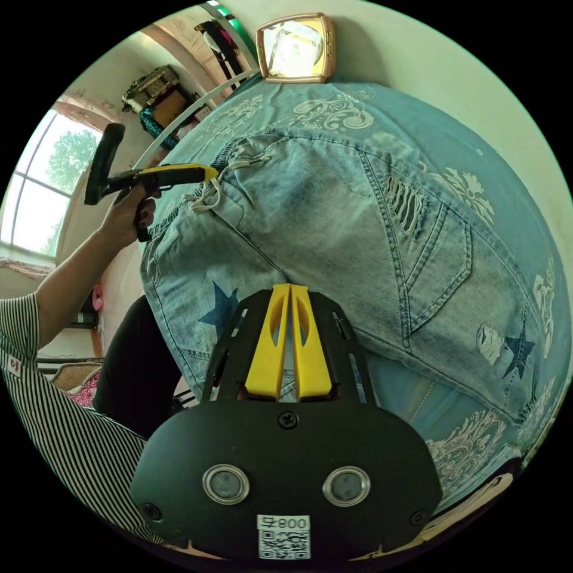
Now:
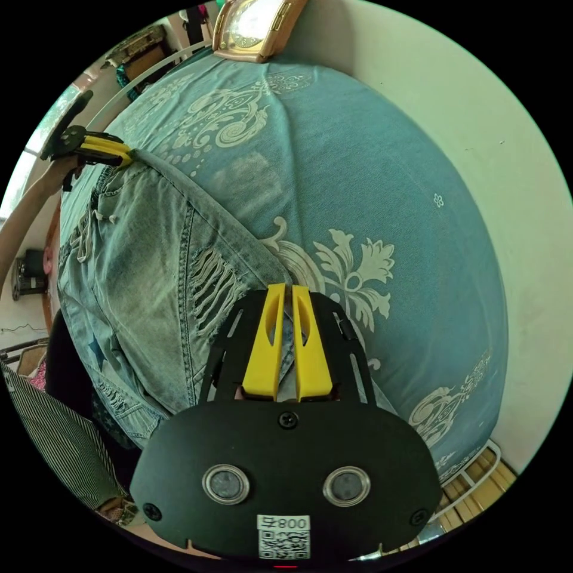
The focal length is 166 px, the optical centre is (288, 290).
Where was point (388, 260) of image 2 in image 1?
[478, 182]
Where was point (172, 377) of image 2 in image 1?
[381, 293]
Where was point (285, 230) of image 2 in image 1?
[427, 167]
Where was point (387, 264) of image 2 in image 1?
[478, 184]
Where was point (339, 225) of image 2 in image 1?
[449, 165]
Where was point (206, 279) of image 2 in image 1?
[398, 192]
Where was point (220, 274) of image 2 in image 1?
[406, 189]
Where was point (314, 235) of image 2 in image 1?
[442, 170]
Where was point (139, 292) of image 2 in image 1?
[330, 212]
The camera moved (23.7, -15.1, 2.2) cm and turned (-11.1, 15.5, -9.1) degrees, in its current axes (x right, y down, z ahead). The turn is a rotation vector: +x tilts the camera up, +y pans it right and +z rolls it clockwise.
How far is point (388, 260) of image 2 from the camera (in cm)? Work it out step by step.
Same point in image 1: (478, 182)
Lens distortion: too large to triangulate
Estimated depth ≈ 18.2 cm
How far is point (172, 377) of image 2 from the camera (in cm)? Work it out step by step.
Same point in image 1: (381, 293)
Lens distortion: too large to triangulate
Estimated depth ≈ 19.4 cm
